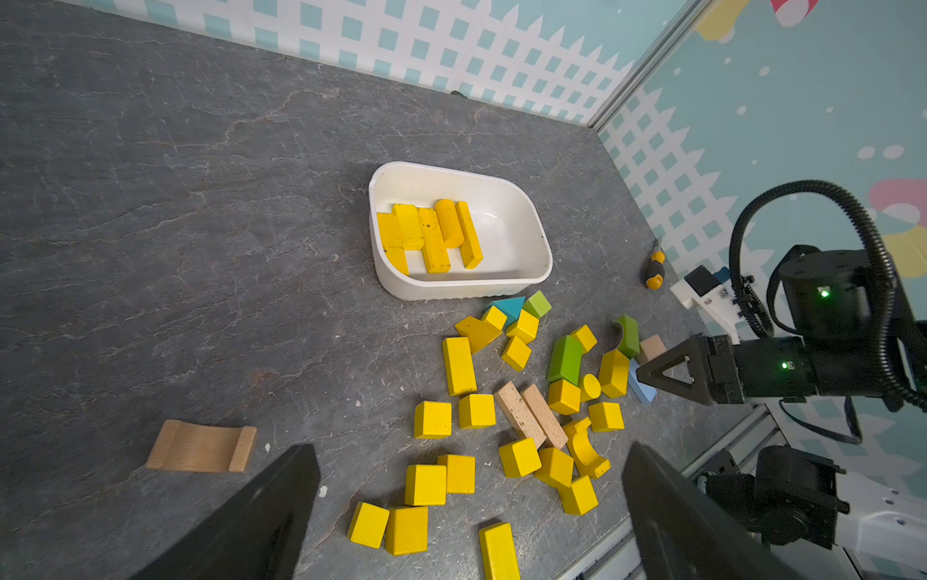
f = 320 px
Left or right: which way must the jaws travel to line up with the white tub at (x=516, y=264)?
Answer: right
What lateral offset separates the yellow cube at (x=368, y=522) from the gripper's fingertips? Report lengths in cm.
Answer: 8.1cm left
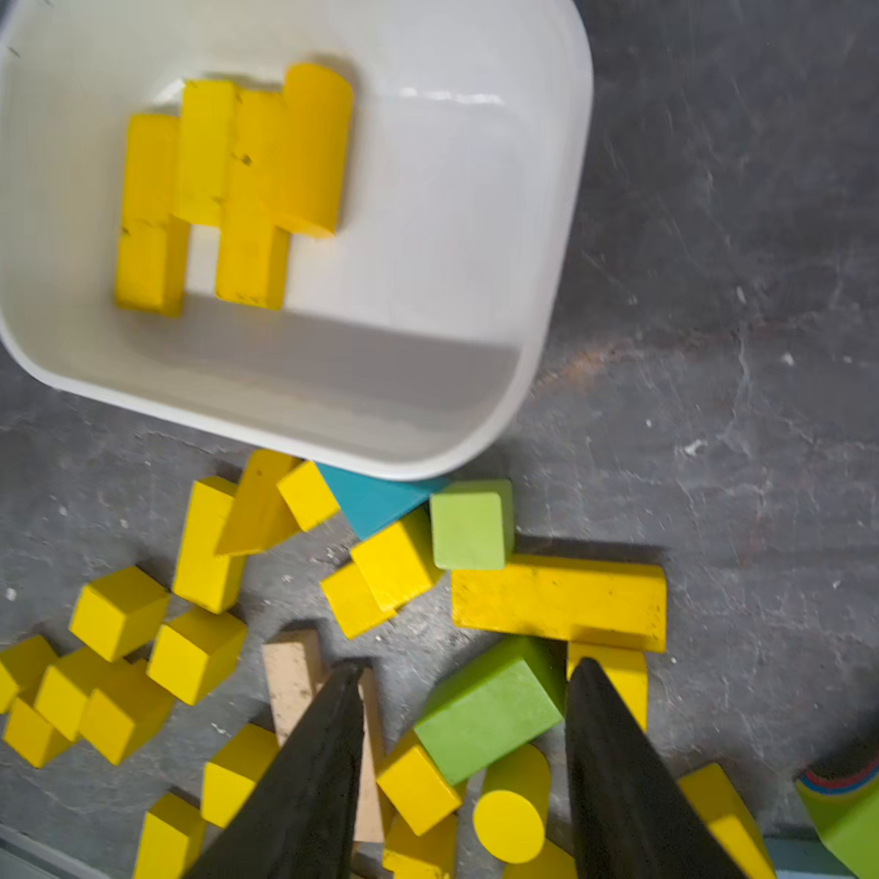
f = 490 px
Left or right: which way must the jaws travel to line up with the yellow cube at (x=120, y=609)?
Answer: left
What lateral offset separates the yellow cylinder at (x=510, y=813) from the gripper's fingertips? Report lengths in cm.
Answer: 2.1cm right
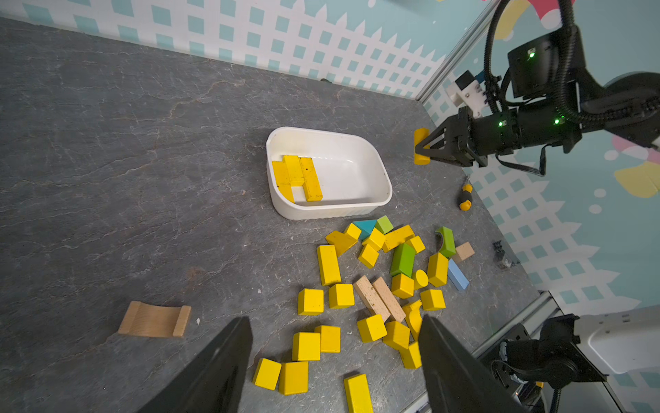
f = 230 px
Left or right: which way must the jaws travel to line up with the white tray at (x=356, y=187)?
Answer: right
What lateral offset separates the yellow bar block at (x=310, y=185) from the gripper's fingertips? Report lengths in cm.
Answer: 4.2cm left
